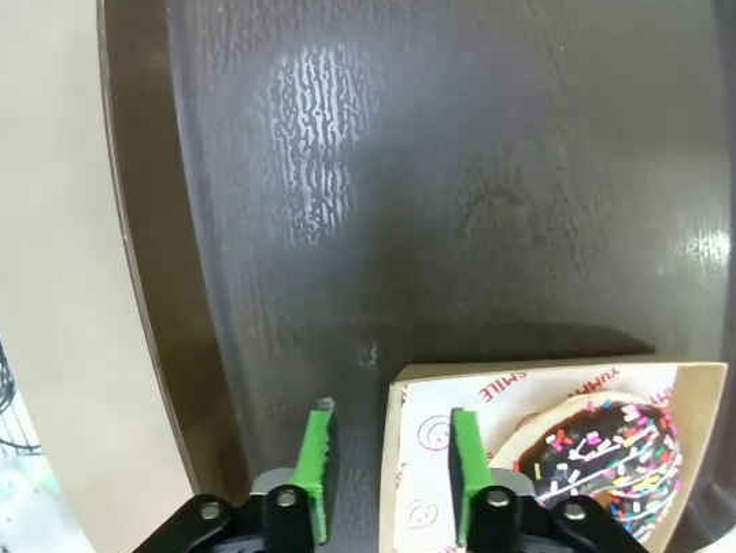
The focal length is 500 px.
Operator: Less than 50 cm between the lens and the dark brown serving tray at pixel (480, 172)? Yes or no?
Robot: Yes.
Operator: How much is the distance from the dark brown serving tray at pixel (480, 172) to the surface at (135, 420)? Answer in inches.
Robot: 16 in.
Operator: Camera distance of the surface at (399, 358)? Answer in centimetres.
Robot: 43 cm.
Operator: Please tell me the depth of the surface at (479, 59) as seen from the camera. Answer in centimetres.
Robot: 37 cm.
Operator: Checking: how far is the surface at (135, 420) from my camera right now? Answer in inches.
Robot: 17 in.
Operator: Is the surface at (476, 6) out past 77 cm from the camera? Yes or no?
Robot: No.
